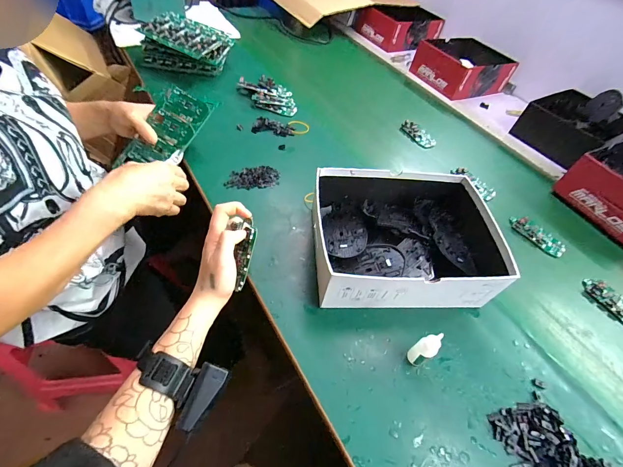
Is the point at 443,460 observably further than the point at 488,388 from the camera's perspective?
No

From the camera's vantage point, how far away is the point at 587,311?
48.6cm

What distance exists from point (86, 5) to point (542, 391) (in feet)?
5.294

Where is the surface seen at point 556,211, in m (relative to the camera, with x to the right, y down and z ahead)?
(0.495, -0.045, 0.631)

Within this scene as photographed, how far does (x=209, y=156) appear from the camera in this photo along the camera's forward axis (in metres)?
0.576

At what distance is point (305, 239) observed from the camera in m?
0.490

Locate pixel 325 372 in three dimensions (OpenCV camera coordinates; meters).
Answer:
(0.017, 0.166, 0.373)

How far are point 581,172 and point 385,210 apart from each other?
426mm

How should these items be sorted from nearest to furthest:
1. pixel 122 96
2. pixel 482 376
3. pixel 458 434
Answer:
pixel 458 434
pixel 482 376
pixel 122 96

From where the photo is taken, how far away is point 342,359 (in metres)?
0.387

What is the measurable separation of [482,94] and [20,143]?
41.78 inches

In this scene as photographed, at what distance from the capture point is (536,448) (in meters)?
0.344

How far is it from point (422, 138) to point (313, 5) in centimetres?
70.8

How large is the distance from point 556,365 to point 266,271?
0.412 m

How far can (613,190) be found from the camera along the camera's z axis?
0.573m

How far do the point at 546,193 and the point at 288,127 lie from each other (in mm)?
566

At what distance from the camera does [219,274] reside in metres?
0.376

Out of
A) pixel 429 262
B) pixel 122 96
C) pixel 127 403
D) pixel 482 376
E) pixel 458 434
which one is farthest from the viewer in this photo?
pixel 122 96

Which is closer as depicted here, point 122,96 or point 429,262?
point 429,262

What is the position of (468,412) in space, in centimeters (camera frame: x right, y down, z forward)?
(18.4, 21.0, 36.7)

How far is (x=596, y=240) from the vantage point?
0.592 m

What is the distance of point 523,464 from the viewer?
1.102 ft

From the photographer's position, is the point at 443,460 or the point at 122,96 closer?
the point at 443,460
